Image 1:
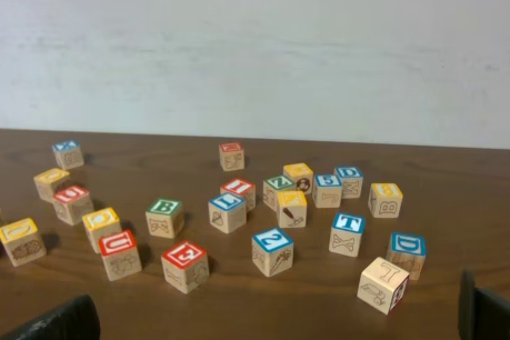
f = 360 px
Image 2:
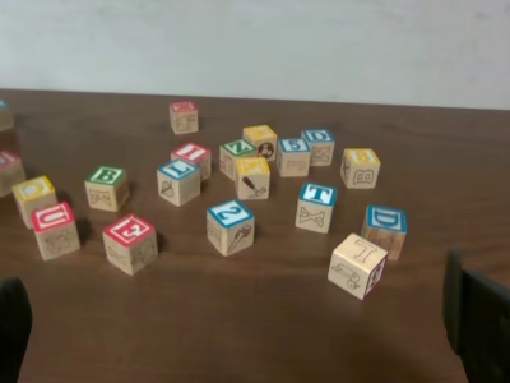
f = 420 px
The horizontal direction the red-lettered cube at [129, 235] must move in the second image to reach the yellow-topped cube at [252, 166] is right.
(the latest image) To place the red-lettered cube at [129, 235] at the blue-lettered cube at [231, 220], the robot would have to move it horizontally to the right in the image.
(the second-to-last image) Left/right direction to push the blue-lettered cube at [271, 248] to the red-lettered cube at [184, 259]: left.
